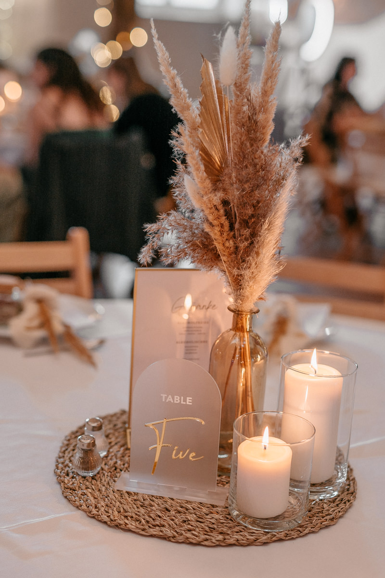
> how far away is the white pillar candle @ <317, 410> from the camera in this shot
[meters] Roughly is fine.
Approx. 0.97 m.
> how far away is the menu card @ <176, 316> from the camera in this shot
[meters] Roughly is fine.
Approx. 1.08 m.
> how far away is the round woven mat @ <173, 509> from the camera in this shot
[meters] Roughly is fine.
Approx. 0.94 m.
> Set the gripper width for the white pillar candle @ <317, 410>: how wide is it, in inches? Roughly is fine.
Approx. 3 in.
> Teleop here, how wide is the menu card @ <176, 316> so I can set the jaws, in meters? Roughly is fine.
Approx. 0.13 m.
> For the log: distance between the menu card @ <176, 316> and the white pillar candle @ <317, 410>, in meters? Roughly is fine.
Approx. 0.23 m.
